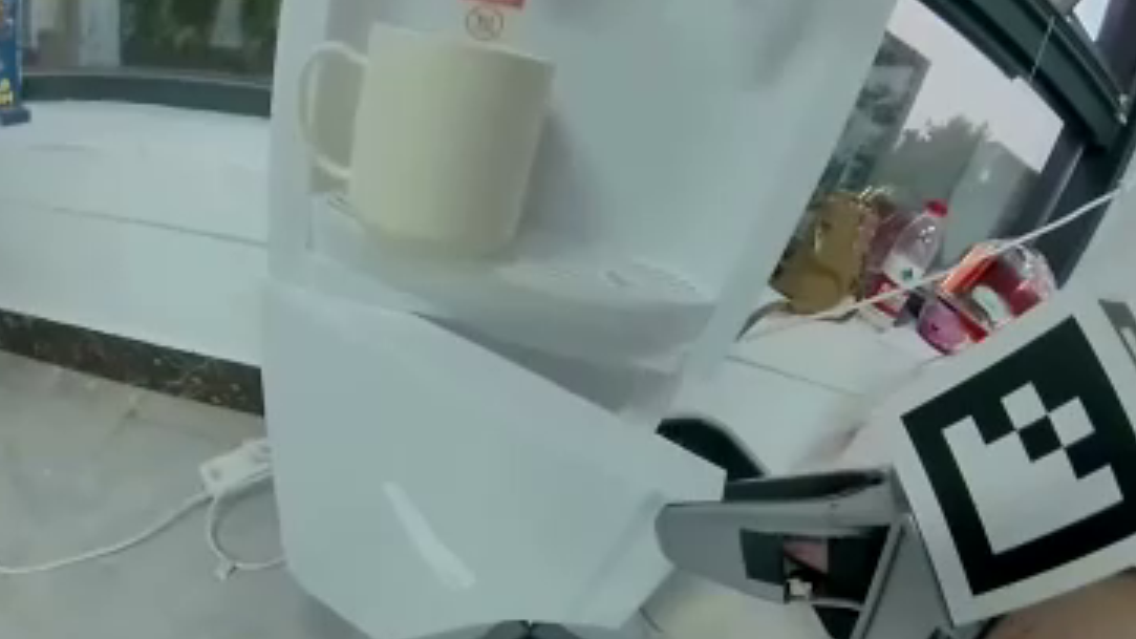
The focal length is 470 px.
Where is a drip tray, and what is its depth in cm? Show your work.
Pixel: (615, 278)
Opposite edges: (316, 246), (704, 328)
Apparent size = sqrt((704 - 316)^2 + (328 - 246)^2) = 397 px
True size: about 23.6 cm
Depth = focal length * true size / apparent size = 470 * 23.6 / 397 = 27.9 cm
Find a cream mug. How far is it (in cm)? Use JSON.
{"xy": [442, 136], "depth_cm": 17.6}
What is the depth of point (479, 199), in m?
0.197
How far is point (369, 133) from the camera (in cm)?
18.4
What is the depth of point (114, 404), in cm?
60.5
